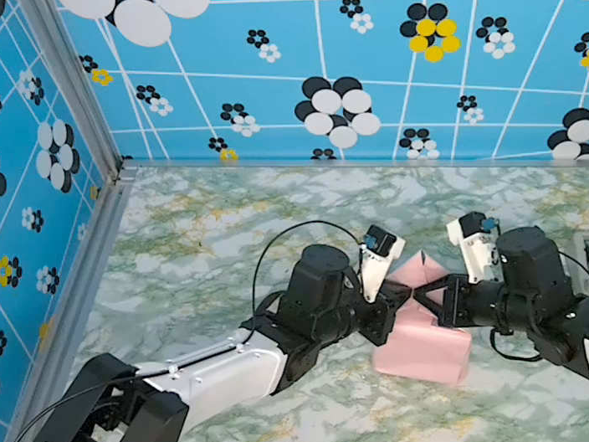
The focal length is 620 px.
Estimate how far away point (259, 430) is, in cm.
89.4
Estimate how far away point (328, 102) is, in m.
1.17
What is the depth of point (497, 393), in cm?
93.1
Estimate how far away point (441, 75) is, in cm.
111.8
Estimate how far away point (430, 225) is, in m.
1.14
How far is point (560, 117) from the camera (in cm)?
119.3
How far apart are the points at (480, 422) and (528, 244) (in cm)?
34.7
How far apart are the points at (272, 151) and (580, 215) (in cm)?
61.3
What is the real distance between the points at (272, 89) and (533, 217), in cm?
53.9
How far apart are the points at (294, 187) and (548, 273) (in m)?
0.63
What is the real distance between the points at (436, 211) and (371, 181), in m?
0.15
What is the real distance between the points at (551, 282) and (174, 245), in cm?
69.6
